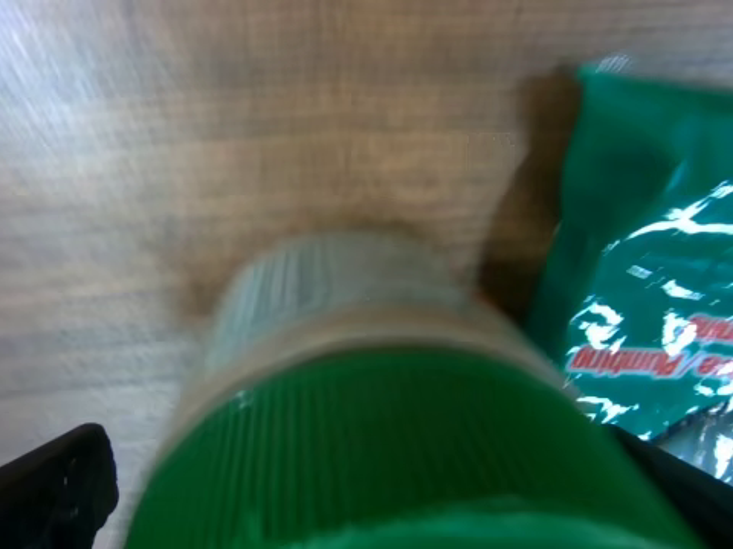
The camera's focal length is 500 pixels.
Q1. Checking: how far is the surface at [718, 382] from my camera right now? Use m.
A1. Roughly 0.118 m.

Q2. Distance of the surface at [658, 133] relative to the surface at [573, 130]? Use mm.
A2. Roughly 19 mm.

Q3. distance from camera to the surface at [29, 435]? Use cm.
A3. Roughly 12.5 cm.

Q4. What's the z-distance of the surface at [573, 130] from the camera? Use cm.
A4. Roughly 11.5 cm.

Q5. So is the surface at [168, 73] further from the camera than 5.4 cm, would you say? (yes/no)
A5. Yes.

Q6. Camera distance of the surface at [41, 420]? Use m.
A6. Roughly 0.124 m.

